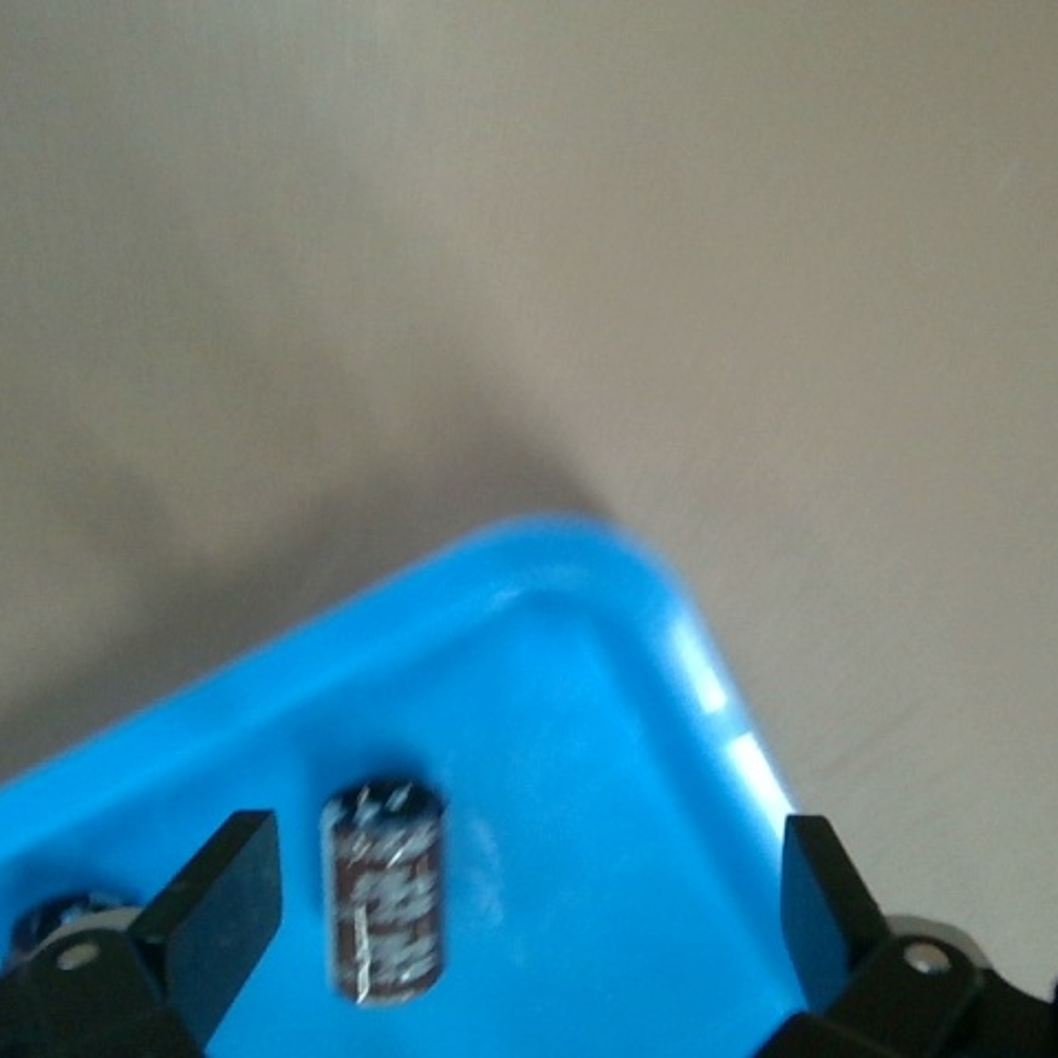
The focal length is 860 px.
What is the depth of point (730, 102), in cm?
20.3
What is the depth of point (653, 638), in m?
0.19
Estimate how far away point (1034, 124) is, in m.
0.21
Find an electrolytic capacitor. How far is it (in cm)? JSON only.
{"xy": [386, 915], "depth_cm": 19.4}
